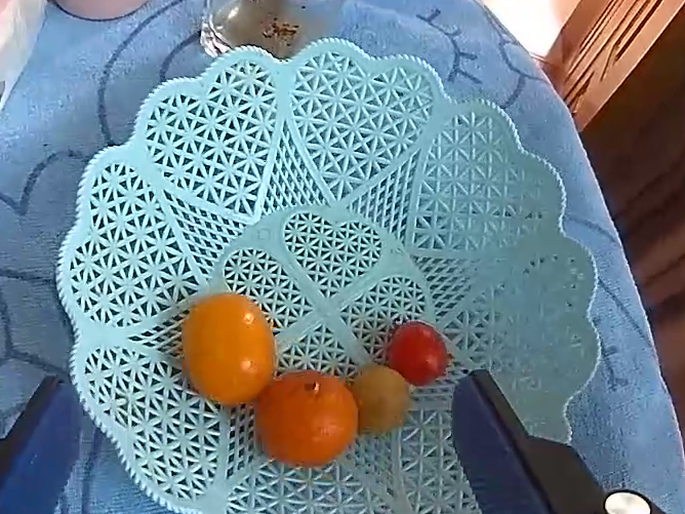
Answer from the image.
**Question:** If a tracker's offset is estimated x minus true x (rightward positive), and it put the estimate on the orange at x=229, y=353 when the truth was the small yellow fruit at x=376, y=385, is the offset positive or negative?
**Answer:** Negative

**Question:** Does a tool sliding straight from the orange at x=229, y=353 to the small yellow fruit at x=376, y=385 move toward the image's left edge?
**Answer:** No

